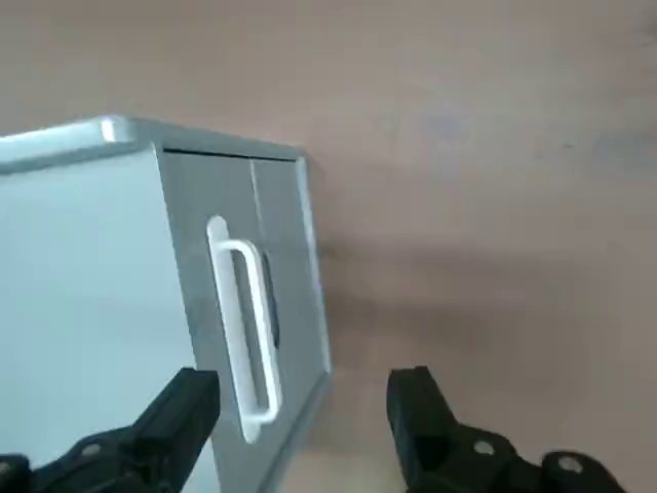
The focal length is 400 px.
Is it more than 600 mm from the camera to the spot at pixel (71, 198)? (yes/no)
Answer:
No.
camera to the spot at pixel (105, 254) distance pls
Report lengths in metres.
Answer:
0.288 m.
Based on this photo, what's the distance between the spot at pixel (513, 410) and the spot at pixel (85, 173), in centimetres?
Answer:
58.9 cm.
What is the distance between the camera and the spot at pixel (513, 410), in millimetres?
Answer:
562 mm.
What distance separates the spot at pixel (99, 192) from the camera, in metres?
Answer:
0.279 m.
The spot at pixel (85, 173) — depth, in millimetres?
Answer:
277 mm.
